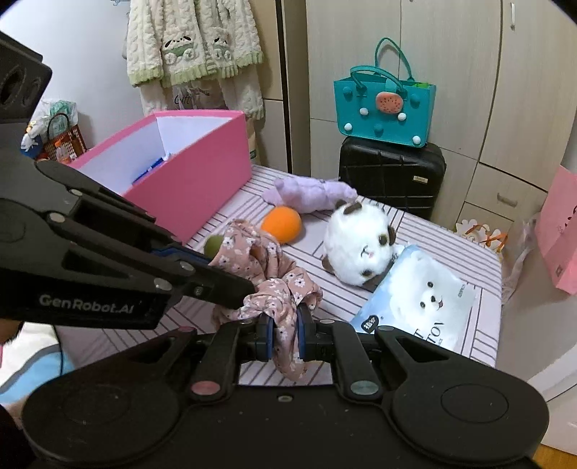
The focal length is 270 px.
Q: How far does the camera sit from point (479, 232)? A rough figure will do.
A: 0.90 meters
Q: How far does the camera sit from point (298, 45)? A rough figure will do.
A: 0.84 meters
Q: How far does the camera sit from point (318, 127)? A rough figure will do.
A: 1.04 meters
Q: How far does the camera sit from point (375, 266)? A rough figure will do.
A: 0.22 meters
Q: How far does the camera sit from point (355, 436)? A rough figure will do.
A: 0.04 meters
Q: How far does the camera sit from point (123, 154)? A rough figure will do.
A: 0.38 meters
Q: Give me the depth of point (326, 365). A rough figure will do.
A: 0.21 meters
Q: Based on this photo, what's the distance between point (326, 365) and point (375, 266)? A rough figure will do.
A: 0.09 meters
